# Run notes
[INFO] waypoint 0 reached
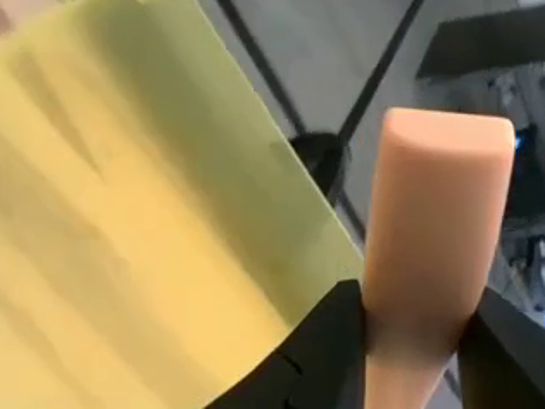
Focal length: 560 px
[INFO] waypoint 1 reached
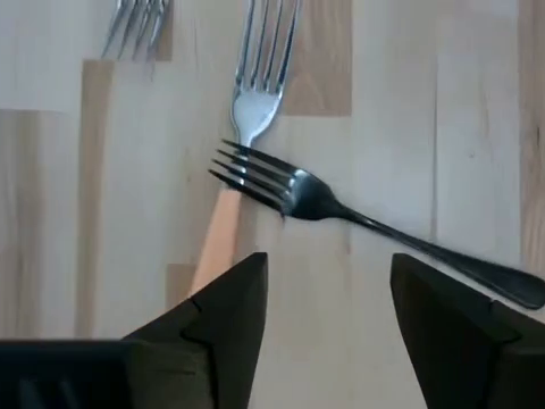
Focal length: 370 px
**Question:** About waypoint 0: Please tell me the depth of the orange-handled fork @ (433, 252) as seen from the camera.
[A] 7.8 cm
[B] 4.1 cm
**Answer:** A

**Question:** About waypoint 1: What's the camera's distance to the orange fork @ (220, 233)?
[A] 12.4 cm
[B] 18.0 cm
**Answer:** B

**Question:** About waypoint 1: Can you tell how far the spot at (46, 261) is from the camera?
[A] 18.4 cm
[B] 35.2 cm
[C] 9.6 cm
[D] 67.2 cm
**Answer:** A

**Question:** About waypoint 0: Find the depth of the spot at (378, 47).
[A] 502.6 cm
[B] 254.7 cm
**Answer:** B

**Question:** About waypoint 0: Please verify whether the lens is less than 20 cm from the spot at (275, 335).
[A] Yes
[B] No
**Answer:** B

